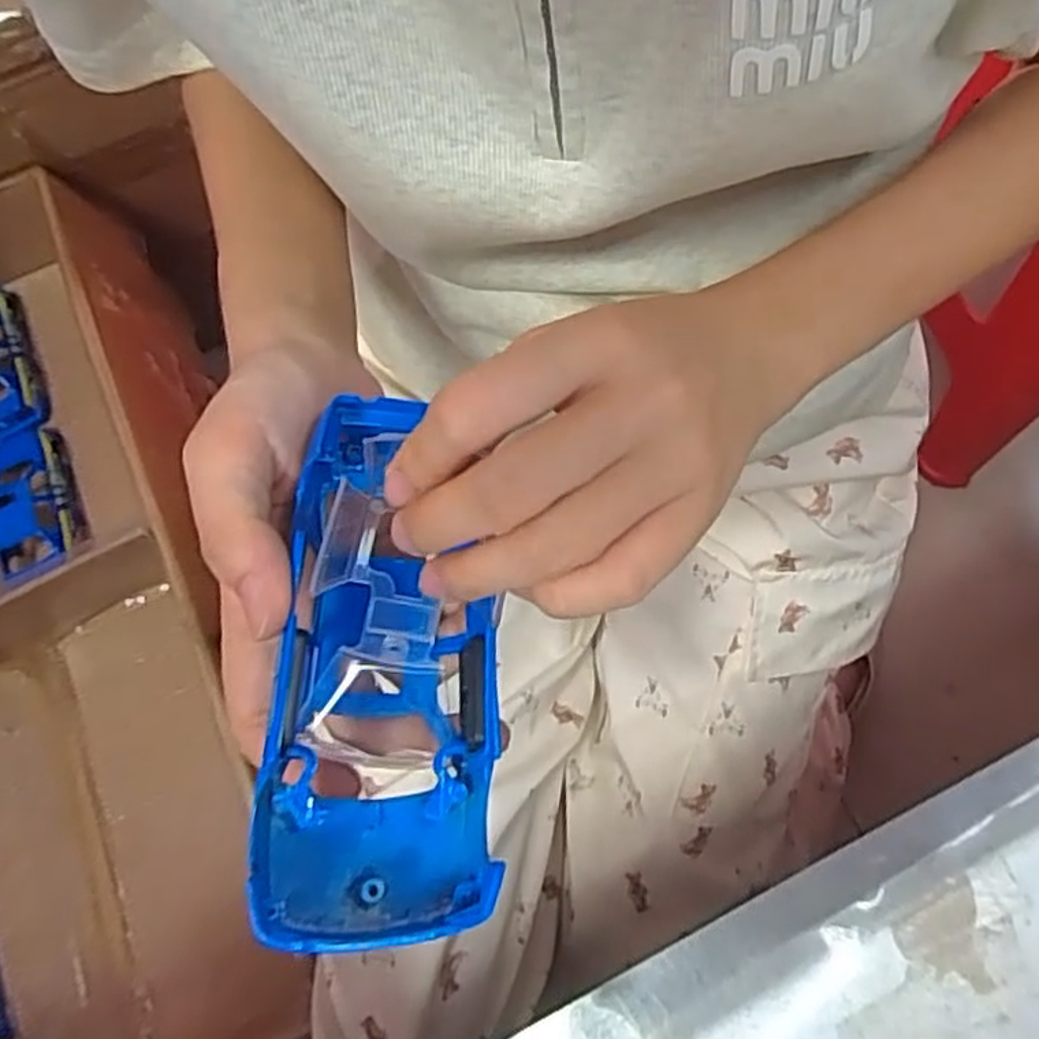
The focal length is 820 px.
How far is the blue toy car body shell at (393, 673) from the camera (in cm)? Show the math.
Endpoints: (376, 397), (376, 952)
Physical span ≈ 14.5 cm
Span in the image = 952 − 397 = 555 px
Depth = focal length × physical span ÷ span in the image = 820 × 14.5 ÷ 555 = 21.4 cm
